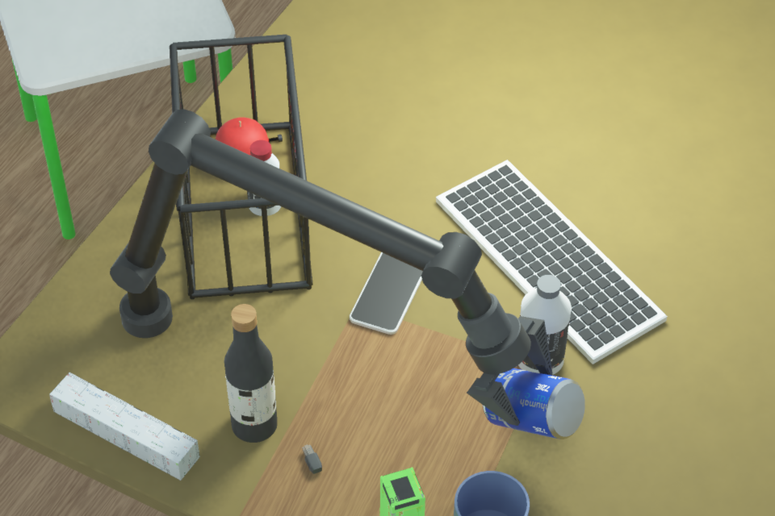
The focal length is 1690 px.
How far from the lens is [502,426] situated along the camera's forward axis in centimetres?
210.7

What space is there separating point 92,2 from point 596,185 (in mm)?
1402

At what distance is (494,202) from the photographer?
95.85 inches

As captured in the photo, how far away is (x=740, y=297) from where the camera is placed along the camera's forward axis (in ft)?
7.691

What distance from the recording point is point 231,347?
2.074 metres

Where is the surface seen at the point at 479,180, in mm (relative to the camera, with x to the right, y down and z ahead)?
(133, -114, 2463)

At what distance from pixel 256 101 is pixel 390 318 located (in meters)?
0.420

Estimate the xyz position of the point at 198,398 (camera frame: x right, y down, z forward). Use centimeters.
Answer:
(-25.0, 18.6, 223.0)

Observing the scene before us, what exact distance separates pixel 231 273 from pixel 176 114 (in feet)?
1.205

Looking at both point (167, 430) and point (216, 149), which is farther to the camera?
point (167, 430)

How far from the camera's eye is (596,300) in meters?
2.319

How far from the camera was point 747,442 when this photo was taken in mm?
2189

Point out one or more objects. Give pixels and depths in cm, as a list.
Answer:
- phone [387, 295]: 233.3 cm
- can [542, 403]: 203.5 cm

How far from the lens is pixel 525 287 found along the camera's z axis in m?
2.337

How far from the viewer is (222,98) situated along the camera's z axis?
2594 mm

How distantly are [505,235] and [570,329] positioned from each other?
0.607 feet

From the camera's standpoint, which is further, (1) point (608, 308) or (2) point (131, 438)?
(1) point (608, 308)

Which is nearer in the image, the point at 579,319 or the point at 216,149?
the point at 216,149
